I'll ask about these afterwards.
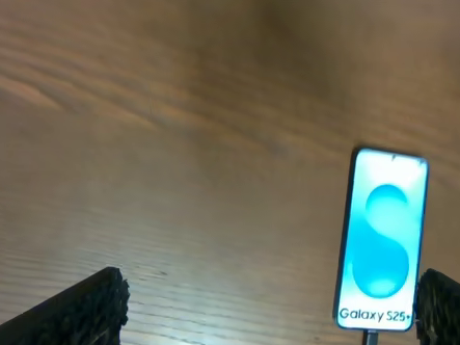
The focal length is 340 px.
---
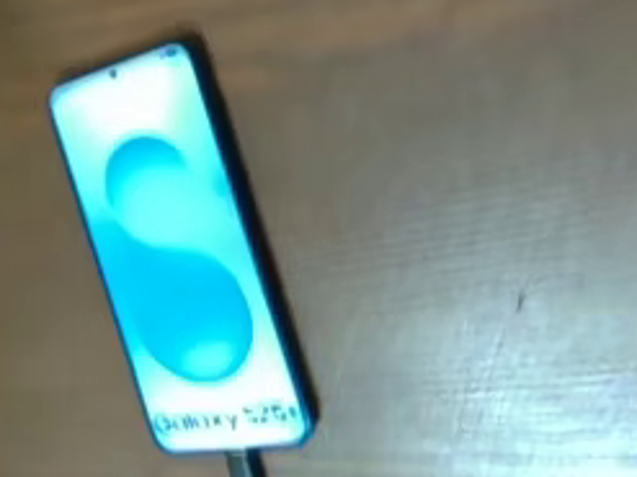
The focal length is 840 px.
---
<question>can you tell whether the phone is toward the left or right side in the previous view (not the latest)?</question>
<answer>right</answer>
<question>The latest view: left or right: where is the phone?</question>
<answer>left</answer>
